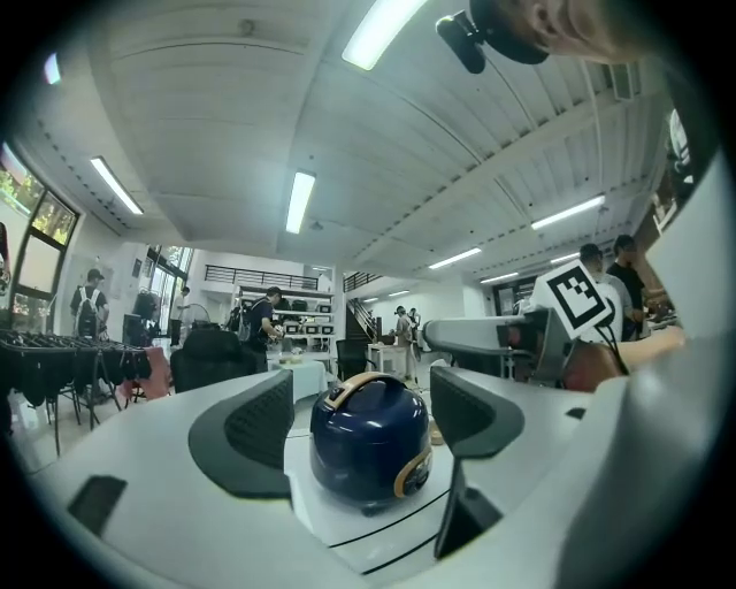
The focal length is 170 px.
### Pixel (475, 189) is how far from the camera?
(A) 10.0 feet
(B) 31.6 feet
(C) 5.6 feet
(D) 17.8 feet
C

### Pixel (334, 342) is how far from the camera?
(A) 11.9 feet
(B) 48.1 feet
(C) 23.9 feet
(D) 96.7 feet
A

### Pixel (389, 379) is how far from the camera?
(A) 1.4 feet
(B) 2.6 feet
A

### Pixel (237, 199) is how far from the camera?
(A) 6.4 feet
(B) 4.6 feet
A

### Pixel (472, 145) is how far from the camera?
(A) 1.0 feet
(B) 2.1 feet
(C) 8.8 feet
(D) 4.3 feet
D

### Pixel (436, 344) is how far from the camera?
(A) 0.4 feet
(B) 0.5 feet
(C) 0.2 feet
B

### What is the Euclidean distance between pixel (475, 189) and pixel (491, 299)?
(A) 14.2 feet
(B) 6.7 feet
A

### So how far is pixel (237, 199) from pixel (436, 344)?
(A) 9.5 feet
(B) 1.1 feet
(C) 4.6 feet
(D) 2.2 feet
A

